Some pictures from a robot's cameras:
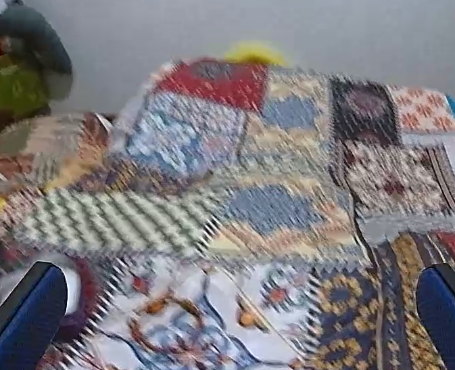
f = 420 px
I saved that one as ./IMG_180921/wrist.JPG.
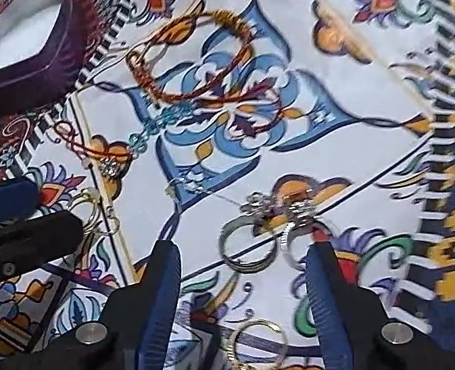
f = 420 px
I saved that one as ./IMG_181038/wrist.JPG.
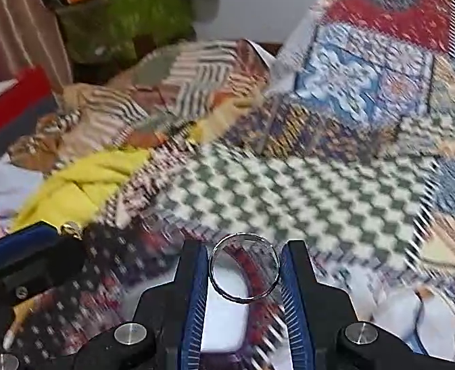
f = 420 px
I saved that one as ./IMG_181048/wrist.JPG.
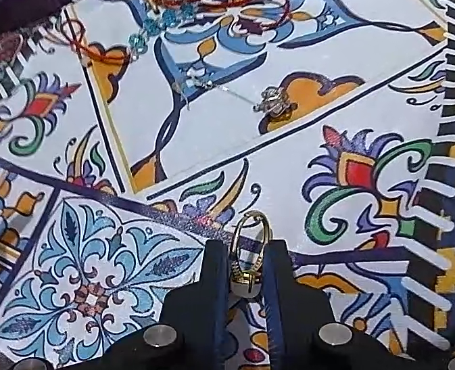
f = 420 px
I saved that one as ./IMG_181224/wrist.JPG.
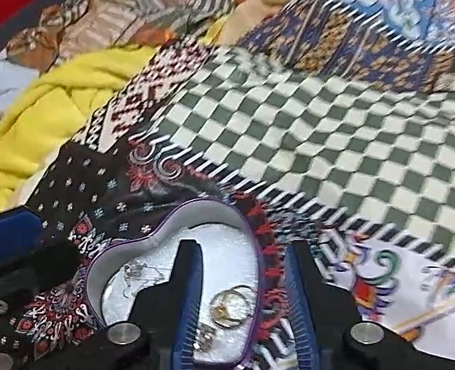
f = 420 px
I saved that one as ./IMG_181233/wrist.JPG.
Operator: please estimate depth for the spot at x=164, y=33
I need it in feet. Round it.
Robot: 2 ft
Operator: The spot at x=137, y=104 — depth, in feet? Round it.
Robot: 1 ft
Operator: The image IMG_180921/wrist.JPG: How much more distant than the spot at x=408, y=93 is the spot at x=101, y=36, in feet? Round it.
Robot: 3 ft
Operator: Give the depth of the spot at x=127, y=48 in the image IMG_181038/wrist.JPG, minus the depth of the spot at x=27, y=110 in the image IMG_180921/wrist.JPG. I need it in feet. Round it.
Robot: -5 ft
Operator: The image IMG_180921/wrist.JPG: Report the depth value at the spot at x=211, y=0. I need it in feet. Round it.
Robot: 5 ft
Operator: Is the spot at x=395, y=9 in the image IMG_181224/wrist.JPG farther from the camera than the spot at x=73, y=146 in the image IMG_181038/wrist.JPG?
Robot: no
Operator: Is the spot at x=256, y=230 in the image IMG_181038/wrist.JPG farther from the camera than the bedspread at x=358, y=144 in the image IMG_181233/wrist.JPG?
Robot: no
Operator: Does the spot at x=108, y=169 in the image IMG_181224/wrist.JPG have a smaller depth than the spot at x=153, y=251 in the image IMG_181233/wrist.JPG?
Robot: yes
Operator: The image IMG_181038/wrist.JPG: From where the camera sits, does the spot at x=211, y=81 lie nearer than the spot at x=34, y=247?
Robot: no
